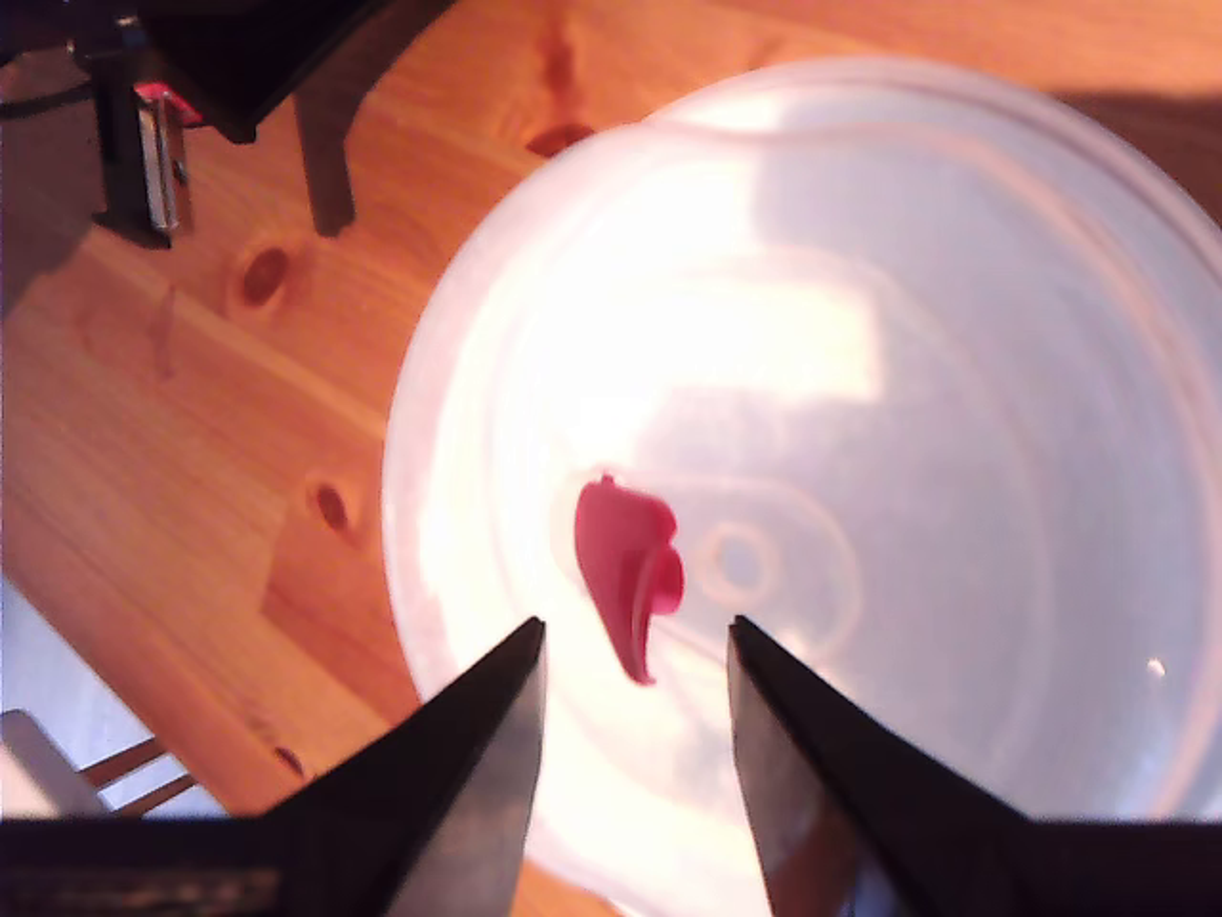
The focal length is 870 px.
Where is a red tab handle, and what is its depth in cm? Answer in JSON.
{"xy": [632, 570], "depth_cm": 21.6}
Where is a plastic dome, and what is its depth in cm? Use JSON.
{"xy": [860, 381], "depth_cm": 19.4}
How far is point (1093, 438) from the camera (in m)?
0.170
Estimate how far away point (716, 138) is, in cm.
19.5
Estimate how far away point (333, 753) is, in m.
0.308
